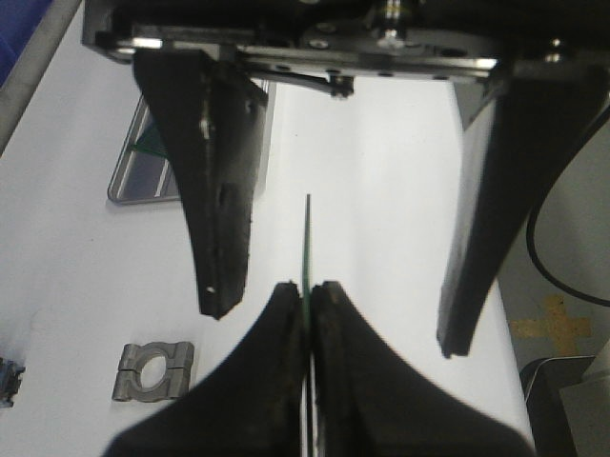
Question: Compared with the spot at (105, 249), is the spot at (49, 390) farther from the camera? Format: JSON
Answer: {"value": false}

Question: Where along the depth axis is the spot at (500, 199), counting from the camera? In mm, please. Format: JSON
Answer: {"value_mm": 109}

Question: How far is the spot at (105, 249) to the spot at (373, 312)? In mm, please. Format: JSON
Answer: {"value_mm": 242}

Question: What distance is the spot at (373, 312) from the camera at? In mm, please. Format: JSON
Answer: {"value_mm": 330}

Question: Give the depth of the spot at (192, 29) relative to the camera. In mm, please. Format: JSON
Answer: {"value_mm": 112}

